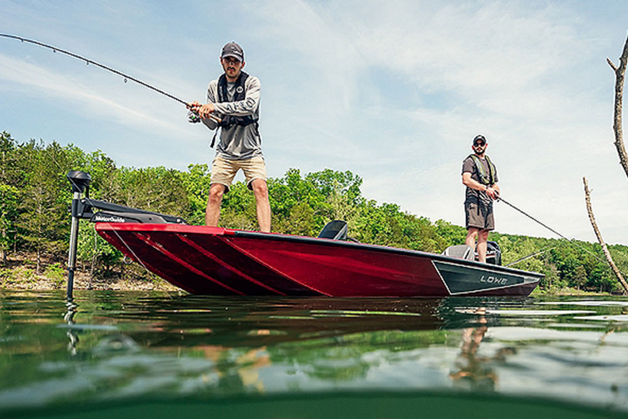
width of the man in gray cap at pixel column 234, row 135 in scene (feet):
1.4
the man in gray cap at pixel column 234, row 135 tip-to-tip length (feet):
5.7
